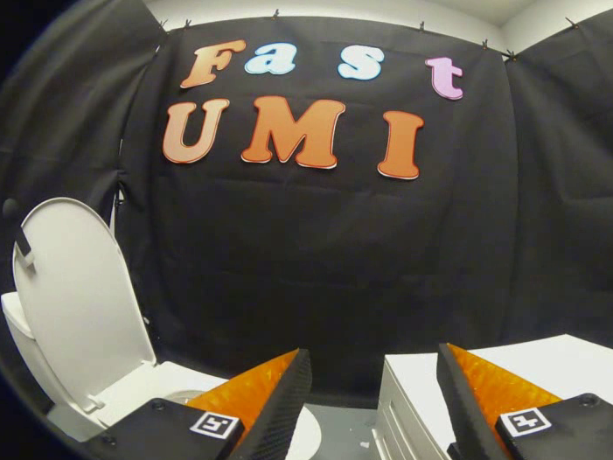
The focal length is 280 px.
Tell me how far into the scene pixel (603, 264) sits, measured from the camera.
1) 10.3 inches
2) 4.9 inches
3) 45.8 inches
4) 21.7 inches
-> 4) 21.7 inches
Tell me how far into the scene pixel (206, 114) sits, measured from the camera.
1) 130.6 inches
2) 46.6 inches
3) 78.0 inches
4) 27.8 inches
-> 2) 46.6 inches
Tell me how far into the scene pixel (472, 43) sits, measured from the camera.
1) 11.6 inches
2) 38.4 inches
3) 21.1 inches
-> 2) 38.4 inches
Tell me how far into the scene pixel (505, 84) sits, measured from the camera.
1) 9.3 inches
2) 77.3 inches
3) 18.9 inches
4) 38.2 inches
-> 4) 38.2 inches
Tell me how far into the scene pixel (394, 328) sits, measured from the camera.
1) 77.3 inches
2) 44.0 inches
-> 2) 44.0 inches
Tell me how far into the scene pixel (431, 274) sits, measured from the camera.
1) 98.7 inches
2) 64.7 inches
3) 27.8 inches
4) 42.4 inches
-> 4) 42.4 inches
